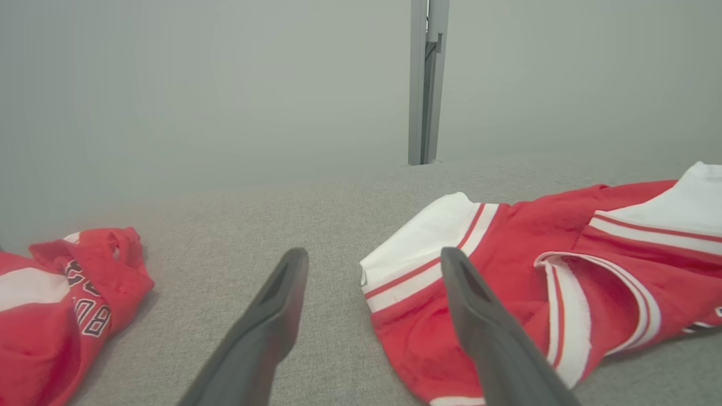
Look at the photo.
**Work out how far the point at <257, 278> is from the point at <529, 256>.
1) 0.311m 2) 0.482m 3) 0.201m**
3

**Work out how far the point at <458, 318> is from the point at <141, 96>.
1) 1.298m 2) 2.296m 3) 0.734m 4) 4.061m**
3

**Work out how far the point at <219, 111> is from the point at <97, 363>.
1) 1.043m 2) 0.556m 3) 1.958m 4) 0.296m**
2

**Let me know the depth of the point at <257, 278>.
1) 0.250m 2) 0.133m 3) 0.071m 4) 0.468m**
1

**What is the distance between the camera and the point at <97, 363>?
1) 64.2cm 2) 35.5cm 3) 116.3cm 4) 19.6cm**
4

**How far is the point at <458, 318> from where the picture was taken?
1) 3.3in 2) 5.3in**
1

